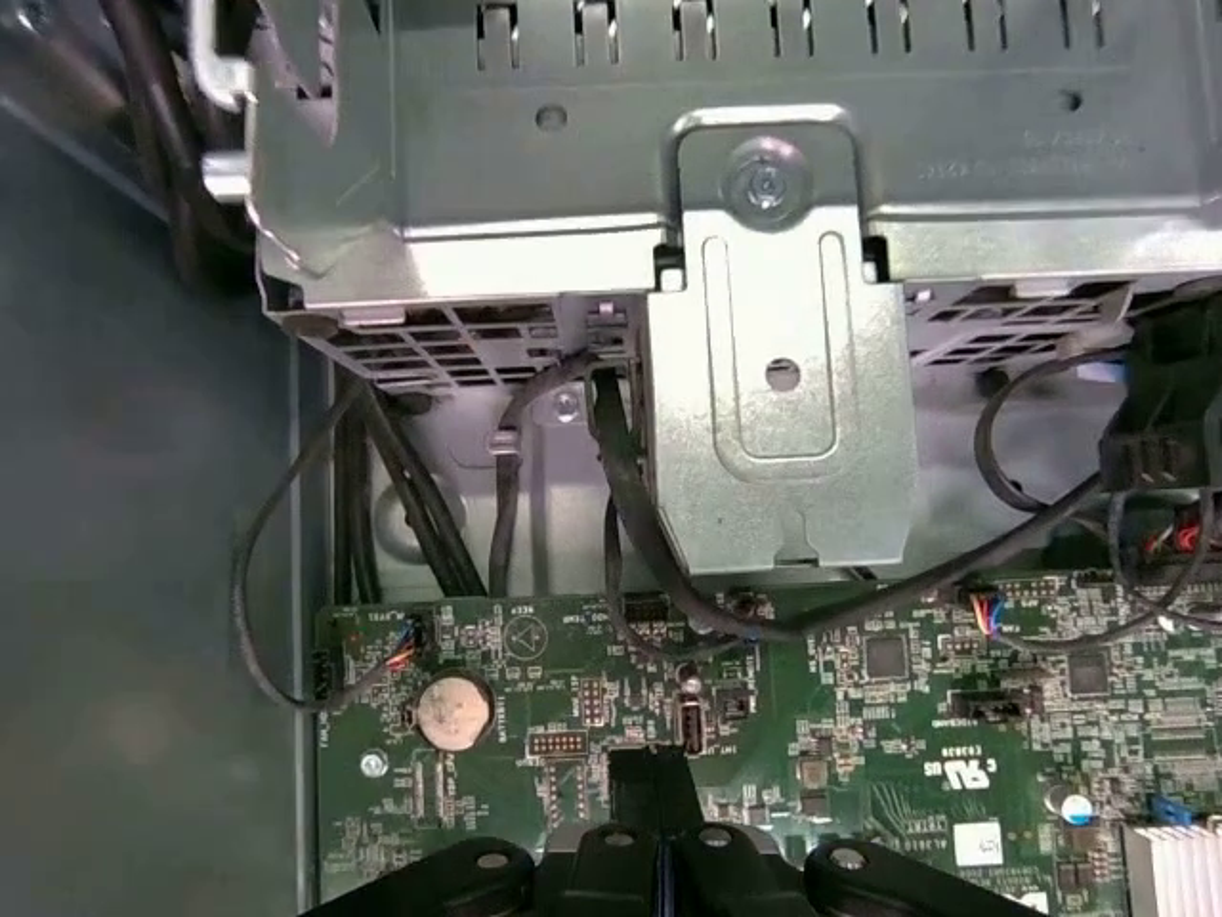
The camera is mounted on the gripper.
### Give the true size of the silver metal bracket at <783, 438> along its longest axis.
a) 8.6 cm
b) 4.1 cm
a) 8.6 cm

### how far is it the silver metal bracket at <783, 438> to the motherboard at <1003, 765>
a) 14.1 cm
b) 7.8 cm
a) 14.1 cm

### Would you mind estimating how wide the silver metal bracket at <783, 438> is?
a) 2.6 cm
b) 1.4 cm
c) 0.8 cm
d) 4.8 cm
d) 4.8 cm

